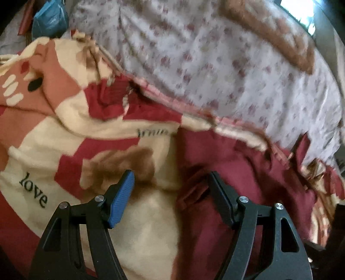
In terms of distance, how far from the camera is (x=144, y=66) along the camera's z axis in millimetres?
291

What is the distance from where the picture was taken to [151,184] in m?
0.153

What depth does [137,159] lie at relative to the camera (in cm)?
17.7

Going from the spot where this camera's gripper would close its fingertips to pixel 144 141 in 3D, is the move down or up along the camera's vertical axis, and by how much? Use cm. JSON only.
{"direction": "up", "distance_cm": 3.4}

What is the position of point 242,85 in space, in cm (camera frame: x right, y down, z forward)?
(18.9, -14.7, 29.1)

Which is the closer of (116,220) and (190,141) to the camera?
(116,220)

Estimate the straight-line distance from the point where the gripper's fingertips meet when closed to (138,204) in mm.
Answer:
50

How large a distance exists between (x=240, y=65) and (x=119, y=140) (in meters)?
0.345

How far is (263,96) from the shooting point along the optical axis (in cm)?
29.4

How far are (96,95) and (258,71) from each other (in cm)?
40.7

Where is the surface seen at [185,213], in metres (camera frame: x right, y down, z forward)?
(0.016, 0.082, 0.135)

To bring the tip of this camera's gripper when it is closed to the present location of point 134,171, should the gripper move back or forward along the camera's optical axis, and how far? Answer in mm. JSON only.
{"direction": "forward", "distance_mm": 27}

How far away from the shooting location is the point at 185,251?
104mm

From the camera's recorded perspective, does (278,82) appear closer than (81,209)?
No

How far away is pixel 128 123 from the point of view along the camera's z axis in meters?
0.242

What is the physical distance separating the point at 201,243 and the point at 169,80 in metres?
0.321

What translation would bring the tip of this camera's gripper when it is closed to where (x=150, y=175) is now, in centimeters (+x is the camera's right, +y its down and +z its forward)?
(-2.5, 0.8, 2.9)

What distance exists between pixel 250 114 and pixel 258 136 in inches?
2.75

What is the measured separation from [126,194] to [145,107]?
223 mm

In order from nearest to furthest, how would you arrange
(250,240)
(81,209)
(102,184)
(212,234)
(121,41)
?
1. (250,240)
2. (81,209)
3. (212,234)
4. (102,184)
5. (121,41)

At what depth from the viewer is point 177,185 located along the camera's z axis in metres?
0.163

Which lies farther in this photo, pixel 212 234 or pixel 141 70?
pixel 141 70

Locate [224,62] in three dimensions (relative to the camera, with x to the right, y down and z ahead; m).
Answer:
(0.140, -0.207, 0.286)

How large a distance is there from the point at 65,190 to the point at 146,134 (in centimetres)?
15.4

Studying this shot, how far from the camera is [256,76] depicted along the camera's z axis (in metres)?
0.280

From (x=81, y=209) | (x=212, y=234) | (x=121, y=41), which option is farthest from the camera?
(x=121, y=41)

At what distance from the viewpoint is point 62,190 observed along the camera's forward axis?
119 mm
